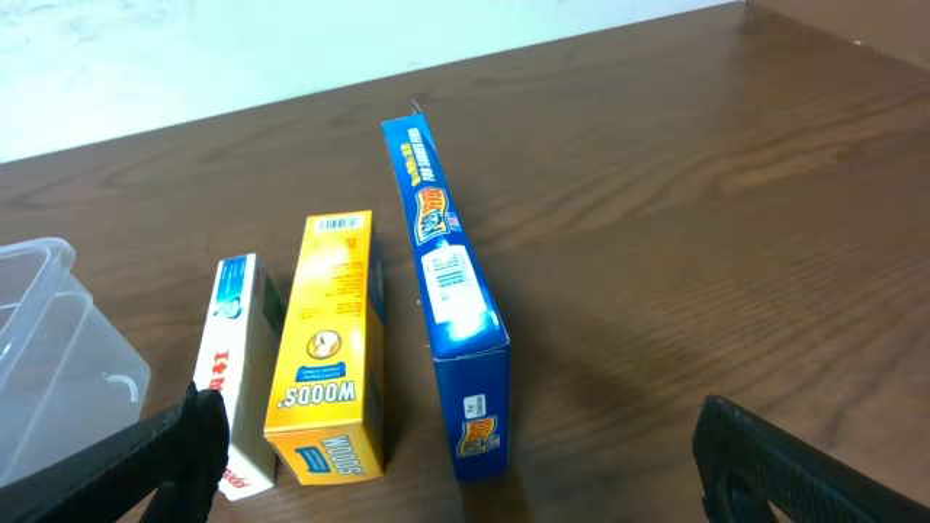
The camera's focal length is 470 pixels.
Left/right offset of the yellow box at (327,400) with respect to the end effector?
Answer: 2 inches to the left
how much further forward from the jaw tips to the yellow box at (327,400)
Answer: approx. 3 inches
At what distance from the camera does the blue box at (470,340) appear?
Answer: approx. 6 inches
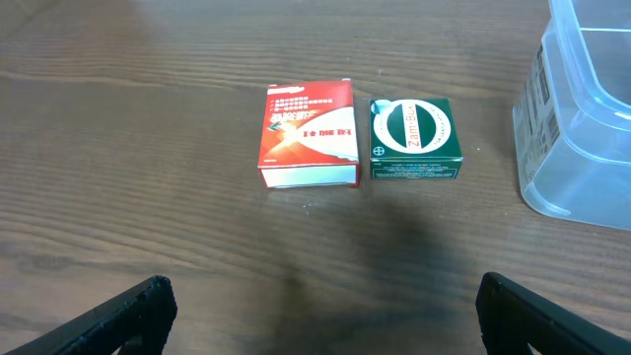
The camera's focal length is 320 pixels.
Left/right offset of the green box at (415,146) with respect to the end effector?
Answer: 3 inches to the right
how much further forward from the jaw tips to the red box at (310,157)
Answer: approx. 5 inches
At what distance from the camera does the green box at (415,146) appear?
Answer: approx. 9 inches
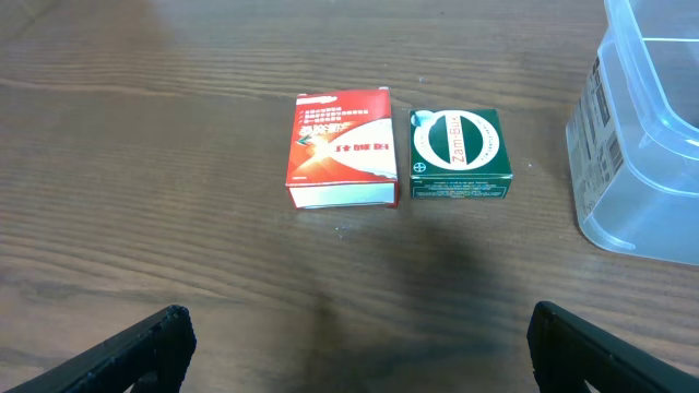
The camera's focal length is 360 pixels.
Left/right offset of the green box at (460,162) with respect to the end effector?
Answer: 3 inches to the right
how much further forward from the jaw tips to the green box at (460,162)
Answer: approx. 6 inches
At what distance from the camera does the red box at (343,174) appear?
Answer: approx. 9 inches
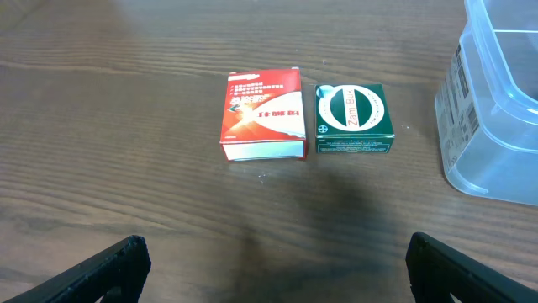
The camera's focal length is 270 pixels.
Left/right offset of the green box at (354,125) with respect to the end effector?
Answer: 3 inches to the right
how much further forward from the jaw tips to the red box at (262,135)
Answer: approx. 5 inches
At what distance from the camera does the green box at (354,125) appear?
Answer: approx. 9 inches
